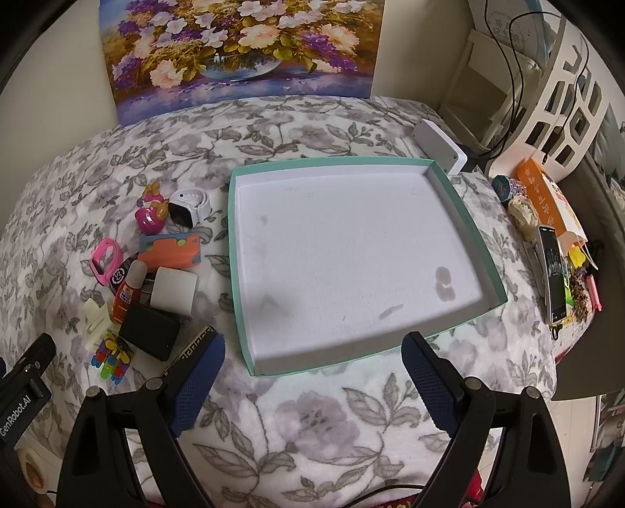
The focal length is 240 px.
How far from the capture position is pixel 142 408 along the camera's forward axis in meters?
0.05

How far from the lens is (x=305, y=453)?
166mm

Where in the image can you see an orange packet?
(542, 195)

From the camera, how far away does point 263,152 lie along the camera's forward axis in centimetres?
31.7

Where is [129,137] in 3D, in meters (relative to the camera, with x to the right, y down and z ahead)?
(-0.383, -0.276, 0.339)

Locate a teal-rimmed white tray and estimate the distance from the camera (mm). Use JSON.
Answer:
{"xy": [484, 250], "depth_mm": 250}

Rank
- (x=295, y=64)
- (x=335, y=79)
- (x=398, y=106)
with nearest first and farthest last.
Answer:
(x=295, y=64) → (x=335, y=79) → (x=398, y=106)

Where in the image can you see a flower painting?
(242, 51)

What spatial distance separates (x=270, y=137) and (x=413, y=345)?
1.166 feet

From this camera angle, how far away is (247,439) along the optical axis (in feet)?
0.55

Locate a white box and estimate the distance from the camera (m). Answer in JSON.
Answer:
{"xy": [440, 146], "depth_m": 0.321}

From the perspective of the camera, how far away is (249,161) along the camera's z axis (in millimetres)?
299

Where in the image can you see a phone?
[552,281]

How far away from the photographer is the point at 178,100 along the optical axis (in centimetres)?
36.2

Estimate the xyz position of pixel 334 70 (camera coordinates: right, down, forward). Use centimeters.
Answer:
(4.8, -40.8, 36.8)

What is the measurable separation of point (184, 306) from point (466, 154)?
465 mm

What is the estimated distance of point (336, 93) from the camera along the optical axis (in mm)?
416

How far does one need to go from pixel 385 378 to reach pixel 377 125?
0.41 metres

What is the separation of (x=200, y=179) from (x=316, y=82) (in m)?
0.33

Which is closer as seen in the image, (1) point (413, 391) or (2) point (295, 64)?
(1) point (413, 391)

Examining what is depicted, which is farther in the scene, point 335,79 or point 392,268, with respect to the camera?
point 335,79

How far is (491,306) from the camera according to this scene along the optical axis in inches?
9.43
